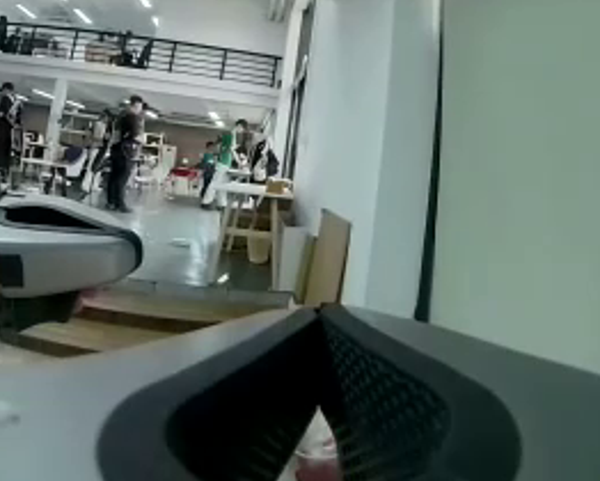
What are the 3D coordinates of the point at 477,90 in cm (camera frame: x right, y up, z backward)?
(65.7, 52.3, -109.4)

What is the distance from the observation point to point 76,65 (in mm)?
3981

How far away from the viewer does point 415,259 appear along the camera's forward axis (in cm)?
151.1

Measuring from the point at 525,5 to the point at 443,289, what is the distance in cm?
110.3

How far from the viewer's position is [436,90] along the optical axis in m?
1.37

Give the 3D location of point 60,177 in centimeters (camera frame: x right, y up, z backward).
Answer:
(-300.5, 63.4, -388.7)

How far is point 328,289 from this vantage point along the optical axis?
2046mm

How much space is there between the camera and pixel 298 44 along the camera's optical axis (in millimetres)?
3662

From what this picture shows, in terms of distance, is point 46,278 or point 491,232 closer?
point 46,278

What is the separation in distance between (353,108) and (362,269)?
0.89 meters

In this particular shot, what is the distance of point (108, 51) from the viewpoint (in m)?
3.98

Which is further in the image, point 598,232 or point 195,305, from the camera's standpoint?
point 195,305

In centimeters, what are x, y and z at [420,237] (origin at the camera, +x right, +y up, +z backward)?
(52.4, 0.1, -149.4)

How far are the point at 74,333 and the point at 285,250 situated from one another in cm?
156.0

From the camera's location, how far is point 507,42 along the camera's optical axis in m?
0.90

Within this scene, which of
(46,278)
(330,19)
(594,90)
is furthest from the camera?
(330,19)

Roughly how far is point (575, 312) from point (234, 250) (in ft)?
11.03

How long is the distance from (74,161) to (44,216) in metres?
4.65

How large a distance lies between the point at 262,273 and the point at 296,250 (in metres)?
0.65

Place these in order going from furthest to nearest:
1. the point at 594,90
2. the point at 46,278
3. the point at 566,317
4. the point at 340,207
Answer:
the point at 340,207 > the point at 566,317 > the point at 594,90 > the point at 46,278

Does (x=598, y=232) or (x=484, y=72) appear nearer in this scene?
(x=598, y=232)

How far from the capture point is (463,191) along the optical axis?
1.23 meters

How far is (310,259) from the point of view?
258.7cm
